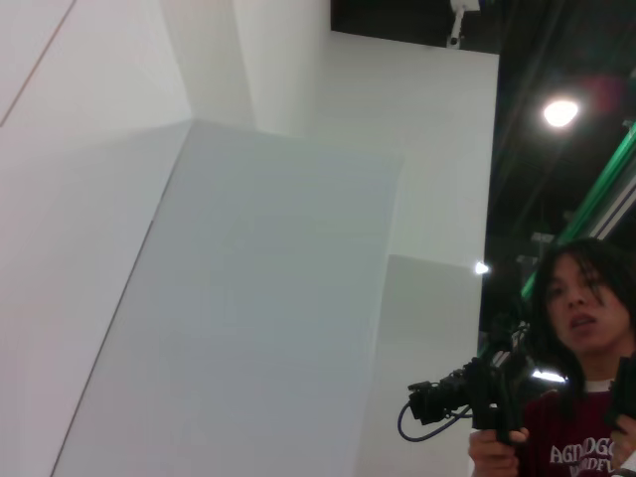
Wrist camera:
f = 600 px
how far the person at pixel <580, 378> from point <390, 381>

Approx. 0.62 meters

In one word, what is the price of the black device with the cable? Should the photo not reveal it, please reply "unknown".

Unknown

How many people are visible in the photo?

There is one person visible.

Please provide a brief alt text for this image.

Person with dark hair holding black equipment beside white panels

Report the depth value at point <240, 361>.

Approx. 0.81 meters

